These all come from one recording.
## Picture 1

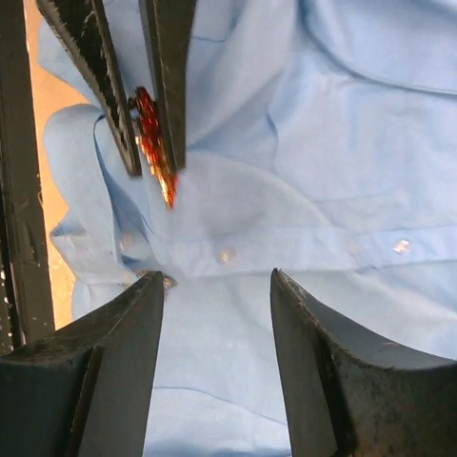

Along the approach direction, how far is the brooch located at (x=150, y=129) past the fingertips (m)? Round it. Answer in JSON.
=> {"value_m": 0.03}
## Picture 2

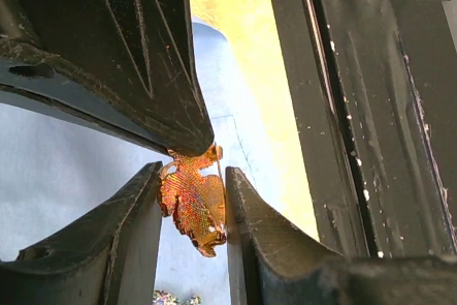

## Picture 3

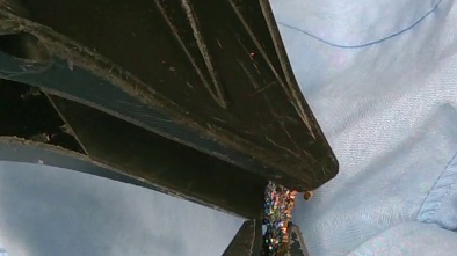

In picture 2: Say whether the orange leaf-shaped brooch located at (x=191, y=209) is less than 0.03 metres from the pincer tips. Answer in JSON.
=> {"value": true}
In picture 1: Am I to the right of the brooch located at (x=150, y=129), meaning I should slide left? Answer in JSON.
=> {"value": true}
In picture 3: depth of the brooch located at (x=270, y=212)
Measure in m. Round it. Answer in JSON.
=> {"value_m": 0.14}
